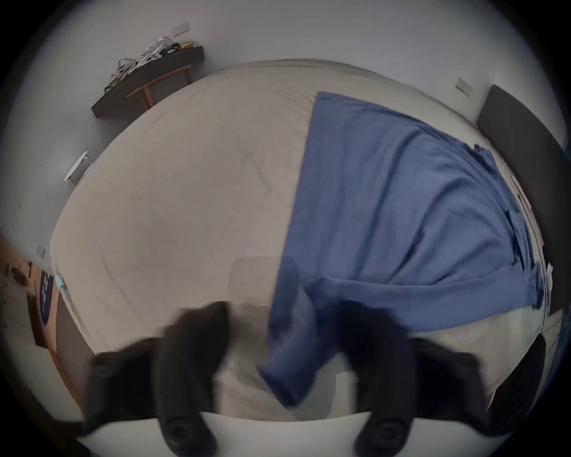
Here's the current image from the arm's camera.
How far is the surface at (284, 300) from me, looking through this camera? (in centimetres) 11.9 centimeters
what is distance of the surface at (170, 267) to the camera
(in centimetres) 12.4 centimeters
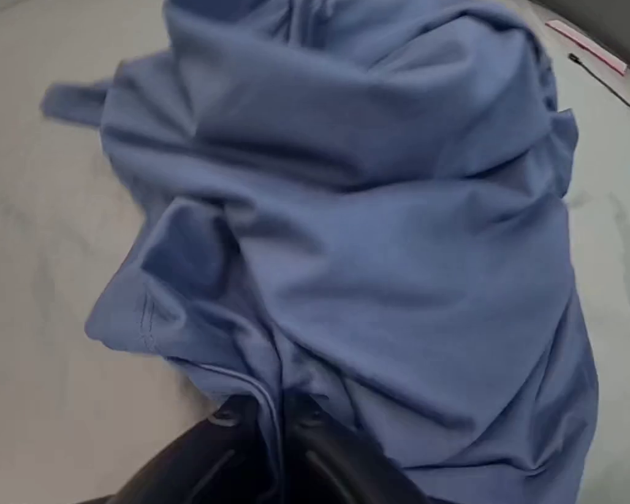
How far is the surface at (130, 16) from me, looking through this camera? (in centimetres) 33.6 centimeters
what is distance of the surface at (364, 192) to the camera
(in centimetres) 13.4 centimeters
